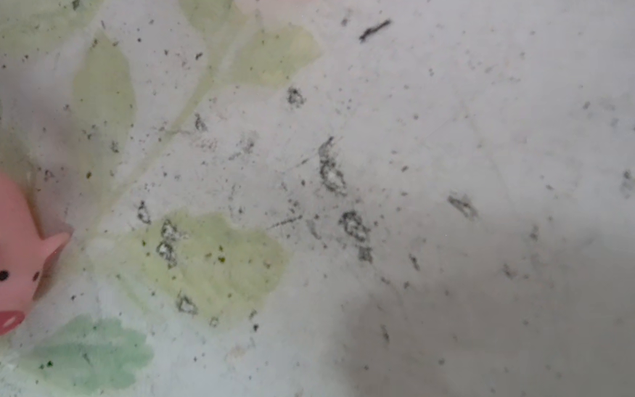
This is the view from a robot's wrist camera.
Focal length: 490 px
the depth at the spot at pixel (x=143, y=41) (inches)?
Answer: 5.8 in
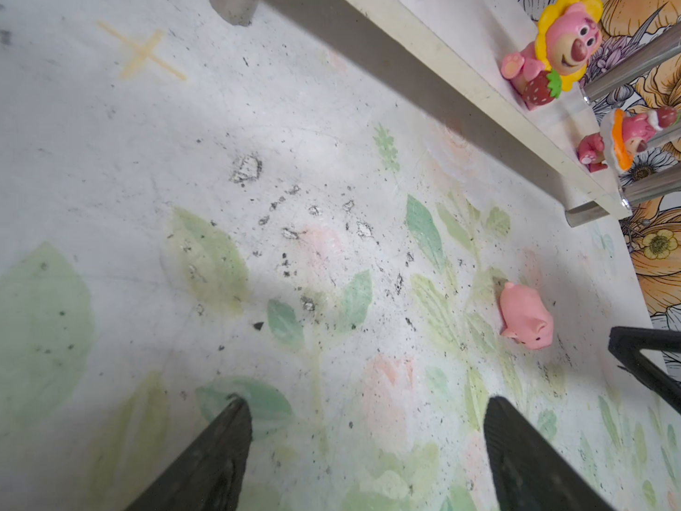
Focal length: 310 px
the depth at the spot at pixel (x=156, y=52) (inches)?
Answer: 5.6 in
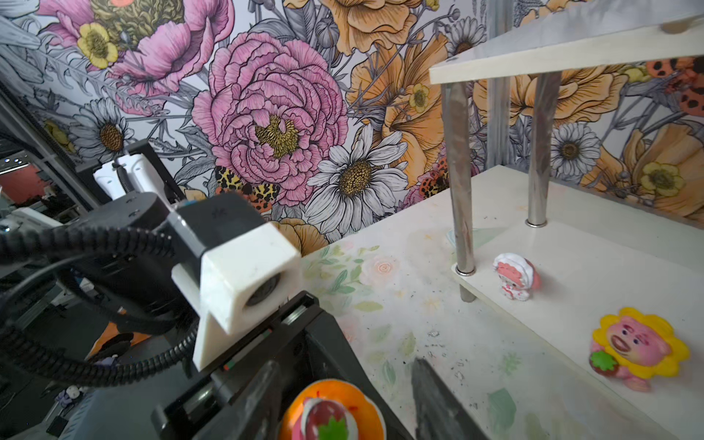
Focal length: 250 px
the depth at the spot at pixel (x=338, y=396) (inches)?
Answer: 4.3 in
